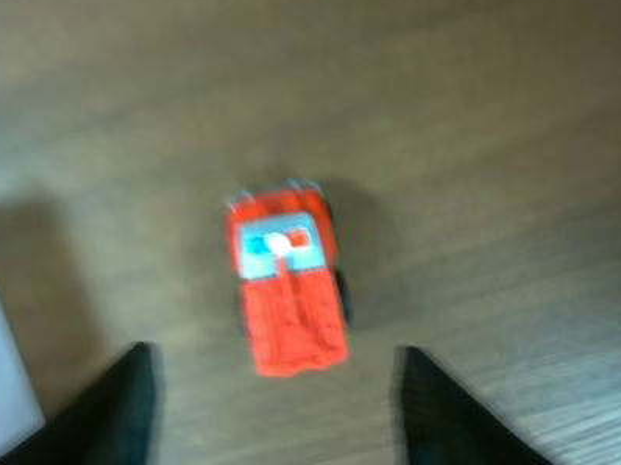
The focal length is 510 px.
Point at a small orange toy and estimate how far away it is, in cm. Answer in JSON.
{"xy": [283, 236], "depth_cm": 24.5}
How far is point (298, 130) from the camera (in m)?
0.323
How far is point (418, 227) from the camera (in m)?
0.314
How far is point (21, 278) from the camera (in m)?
0.322
